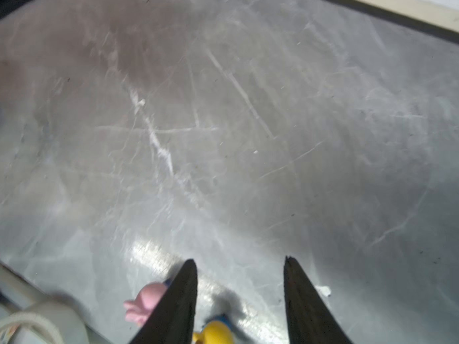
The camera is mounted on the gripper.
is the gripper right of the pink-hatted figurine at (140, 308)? Yes.
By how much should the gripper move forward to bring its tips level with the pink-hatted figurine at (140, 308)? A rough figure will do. ~34mm.
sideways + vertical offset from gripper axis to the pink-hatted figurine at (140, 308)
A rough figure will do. 75mm to the left; 88mm down.
